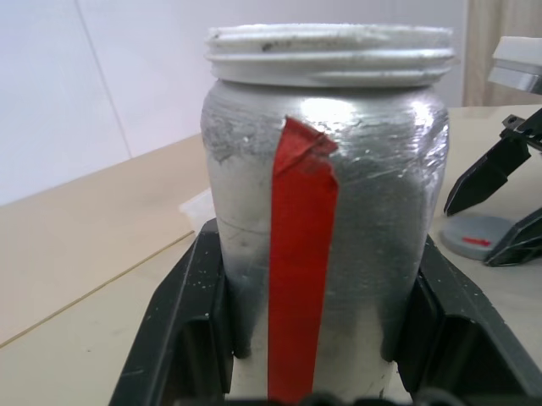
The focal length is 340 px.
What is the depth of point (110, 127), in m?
0.602
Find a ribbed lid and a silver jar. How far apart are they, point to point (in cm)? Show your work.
Ribbed lid: at (364, 63), depth ~ 5.2 cm
Silver jar: at (356, 82), depth ~ 5.3 cm
Offset in the image plane ~ 0.3 cm
Depth offset = 5.3 - 5.2 = 0.1 cm
Distance = sqrt(offset in the image plane**2 + depth offset**2) = sqrt(0.3**2 + 0.1**2) = 0.3 cm
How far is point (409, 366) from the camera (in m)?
0.067
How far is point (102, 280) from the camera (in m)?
0.266
